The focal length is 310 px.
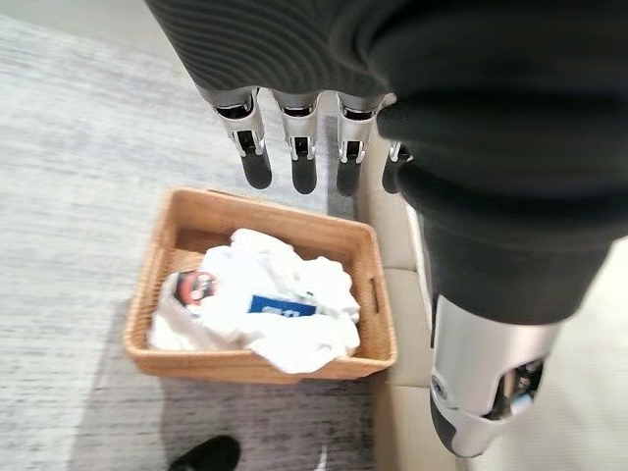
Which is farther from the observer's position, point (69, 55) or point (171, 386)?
point (69, 55)

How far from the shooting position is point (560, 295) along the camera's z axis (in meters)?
0.062

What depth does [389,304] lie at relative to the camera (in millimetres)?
563

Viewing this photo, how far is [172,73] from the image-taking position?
0.934m

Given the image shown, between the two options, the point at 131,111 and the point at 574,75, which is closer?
the point at 574,75

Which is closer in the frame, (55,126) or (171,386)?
(171,386)

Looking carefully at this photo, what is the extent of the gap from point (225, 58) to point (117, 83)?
1023 millimetres

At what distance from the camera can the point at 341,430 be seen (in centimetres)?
60.1

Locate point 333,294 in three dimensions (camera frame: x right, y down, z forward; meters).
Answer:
(0.023, 0.077, 0.566)

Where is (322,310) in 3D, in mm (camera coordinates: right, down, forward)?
(2, 96, 513)

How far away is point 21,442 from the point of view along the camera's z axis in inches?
17.81

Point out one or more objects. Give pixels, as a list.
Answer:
- basket (196, 363)

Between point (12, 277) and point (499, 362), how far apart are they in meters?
0.763

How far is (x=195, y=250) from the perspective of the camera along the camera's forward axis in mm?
600

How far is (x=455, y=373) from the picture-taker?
0.079 metres

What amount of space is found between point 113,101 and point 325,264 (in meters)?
0.727

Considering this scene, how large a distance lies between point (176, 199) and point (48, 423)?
15.86 inches

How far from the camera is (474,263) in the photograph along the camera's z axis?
0.210 ft
